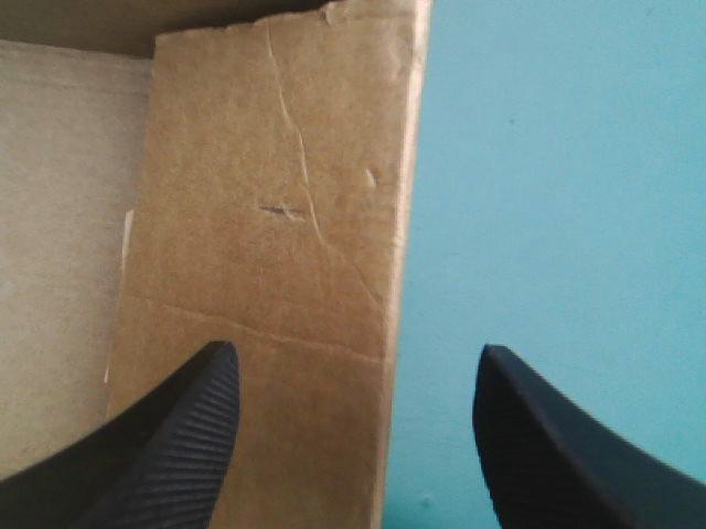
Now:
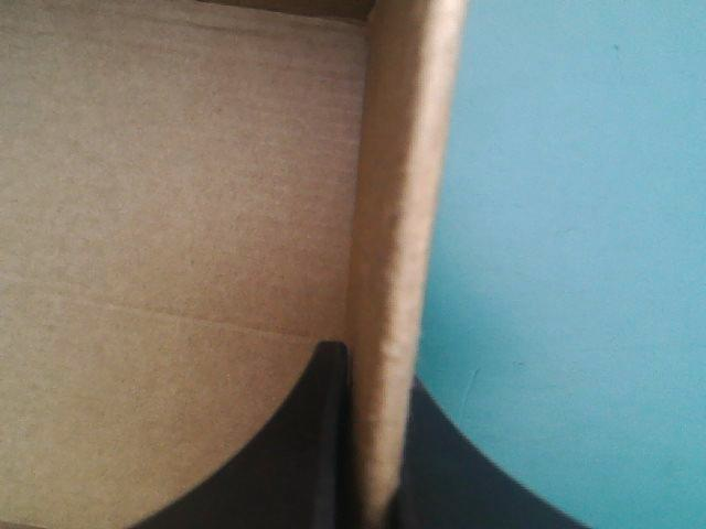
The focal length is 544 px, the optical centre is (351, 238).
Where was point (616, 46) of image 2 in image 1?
[502, 123]
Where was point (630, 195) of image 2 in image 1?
[494, 237]
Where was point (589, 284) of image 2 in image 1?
[455, 299]
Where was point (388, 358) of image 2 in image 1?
moved
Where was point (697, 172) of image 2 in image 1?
[543, 228]
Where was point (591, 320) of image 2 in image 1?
[452, 327]
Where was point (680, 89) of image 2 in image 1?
[541, 165]
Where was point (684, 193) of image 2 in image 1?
[532, 242]
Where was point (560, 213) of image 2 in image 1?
[443, 241]
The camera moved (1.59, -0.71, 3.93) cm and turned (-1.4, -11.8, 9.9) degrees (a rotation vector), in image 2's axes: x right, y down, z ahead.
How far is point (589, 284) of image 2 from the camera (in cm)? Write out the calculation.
Same point in image 1: (455, 299)
Lens distortion: small
With the camera's turn undone = (455, 299) rotated by (1.4, 11.8, -9.9) degrees = (585, 259)
Shift in y = 259 − 284 = -25 px
Pixels from centre = 259 − 238 = 21 px
Depth = (focal length × move down − pixels from centre × move ahead) / shift = (544 × (-0.71) − 21 × 3.93) / (-25) = (-386.24 − 82.53) / (-25) = -468.77 / (-25) = 18.8 cm
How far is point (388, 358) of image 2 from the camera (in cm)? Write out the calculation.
Same point in image 1: it moved, so can't triangulate
Estimated depth ≈ 8.1 cm
